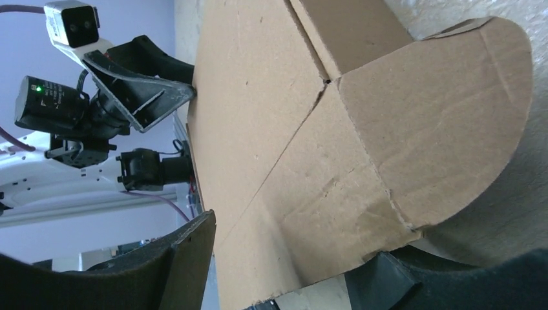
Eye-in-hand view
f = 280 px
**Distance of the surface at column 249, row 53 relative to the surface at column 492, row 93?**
5.1 inches

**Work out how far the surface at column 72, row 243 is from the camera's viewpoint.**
34.0 inches

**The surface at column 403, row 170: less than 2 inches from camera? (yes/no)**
no

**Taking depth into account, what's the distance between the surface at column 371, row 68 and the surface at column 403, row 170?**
1.3 inches

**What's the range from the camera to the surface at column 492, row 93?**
2.9 inches

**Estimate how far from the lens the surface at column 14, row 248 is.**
31.4 inches

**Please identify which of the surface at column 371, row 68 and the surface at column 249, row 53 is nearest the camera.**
the surface at column 371, row 68

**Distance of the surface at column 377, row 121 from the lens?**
3.5 inches

